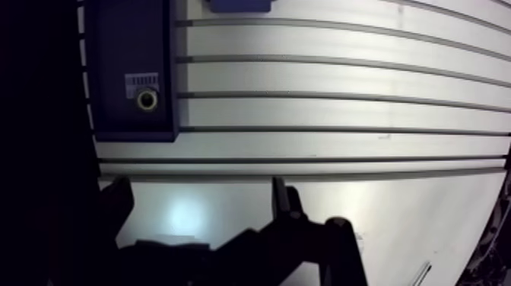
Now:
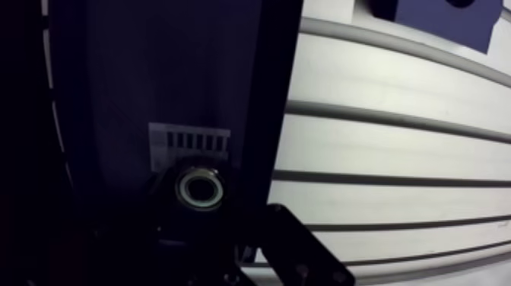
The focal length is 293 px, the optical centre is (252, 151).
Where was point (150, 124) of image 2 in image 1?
[125, 74]
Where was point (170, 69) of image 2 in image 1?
[132, 50]
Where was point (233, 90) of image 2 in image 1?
[156, 55]
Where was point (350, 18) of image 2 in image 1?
[201, 16]
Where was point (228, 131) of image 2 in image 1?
[157, 73]
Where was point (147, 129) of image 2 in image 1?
[124, 77]
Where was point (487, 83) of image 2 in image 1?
[298, 28]
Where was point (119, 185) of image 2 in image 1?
[112, 109]
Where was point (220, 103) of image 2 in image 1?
[152, 61]
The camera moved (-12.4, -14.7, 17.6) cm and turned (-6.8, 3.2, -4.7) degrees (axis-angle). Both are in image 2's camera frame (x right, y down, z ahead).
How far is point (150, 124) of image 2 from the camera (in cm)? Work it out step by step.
Same point in image 1: (125, 74)
Lens distortion: too large to triangulate
Estimated depth ≈ 16.8 cm
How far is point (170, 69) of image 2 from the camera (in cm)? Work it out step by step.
Same point in image 1: (132, 50)
Lens distortion: too large to triangulate
Estimated depth ≈ 15.2 cm
